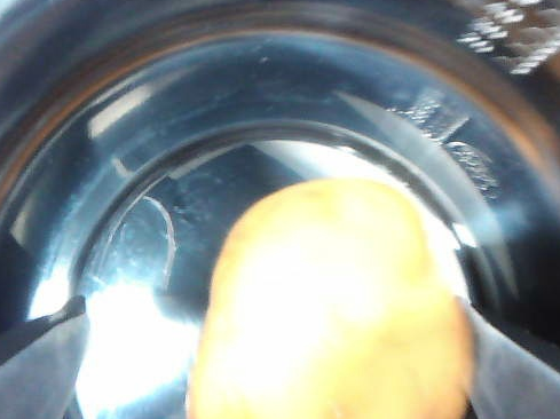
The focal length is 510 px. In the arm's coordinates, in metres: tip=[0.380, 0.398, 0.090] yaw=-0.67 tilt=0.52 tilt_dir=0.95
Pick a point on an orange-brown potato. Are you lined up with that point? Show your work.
Orange-brown potato: at (336, 352)
Going straight down, the gripper lands at: (272, 309)
Gap right in the image ≈ 0.012 m
Gap up in the image ≈ -0.006 m
Image right, in the arm's axes = (cos(yaw), sin(yaw)) = (cos(-0.67), sin(-0.67)) = (0.784, -0.621)
Image up, in the arm's axes = (-sin(yaw), cos(yaw)) = (0.621, 0.784)
Move = gap right · image right + gap up · image up = 0.012 · (0.784, -0.621) + (-0.006) · (0.621, 0.784) = (0.006, -0.012) m
New position = tip + move = (0.380, 0.398) + (0.006, -0.012) = (0.386, 0.386) m
Distance to move = √(0.006² + (-0.012)²) = 0.013 m
Lined up (within 0.02 m)? 0.013 < 0.02, so yes
